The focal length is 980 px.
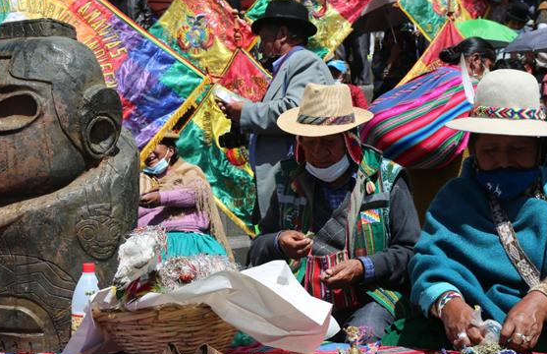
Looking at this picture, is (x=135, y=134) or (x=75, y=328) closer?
(x=75, y=328)

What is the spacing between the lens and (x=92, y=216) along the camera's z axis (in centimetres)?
419

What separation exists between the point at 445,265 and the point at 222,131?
4.91 meters

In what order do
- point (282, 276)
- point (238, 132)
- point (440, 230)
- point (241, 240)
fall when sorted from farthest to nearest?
point (241, 240) > point (238, 132) > point (440, 230) > point (282, 276)

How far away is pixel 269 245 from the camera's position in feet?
13.7

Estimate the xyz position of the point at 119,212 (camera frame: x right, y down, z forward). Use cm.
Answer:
(-67, 16, 428)

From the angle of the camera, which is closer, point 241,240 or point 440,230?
point 440,230

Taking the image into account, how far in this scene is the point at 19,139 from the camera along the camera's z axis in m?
4.11

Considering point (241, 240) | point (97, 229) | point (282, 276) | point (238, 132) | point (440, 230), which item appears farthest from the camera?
point (241, 240)

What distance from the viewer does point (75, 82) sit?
425 centimetres

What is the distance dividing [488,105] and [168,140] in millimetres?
3784

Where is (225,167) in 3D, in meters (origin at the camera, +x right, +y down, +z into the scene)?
(-0.39, -0.08, 8.02)

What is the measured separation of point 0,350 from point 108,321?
1.32m

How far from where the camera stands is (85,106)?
13.9ft

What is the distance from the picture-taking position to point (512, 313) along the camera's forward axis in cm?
299

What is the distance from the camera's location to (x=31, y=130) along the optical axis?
4.13 metres

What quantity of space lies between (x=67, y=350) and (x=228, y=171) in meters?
4.84

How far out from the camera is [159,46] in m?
6.49

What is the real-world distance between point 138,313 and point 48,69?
5.35ft

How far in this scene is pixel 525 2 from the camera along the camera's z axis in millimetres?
10783

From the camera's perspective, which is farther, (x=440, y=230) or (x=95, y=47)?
(x=95, y=47)

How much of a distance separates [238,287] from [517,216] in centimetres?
108

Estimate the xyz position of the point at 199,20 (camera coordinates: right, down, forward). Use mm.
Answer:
(-684, -1454, 9112)
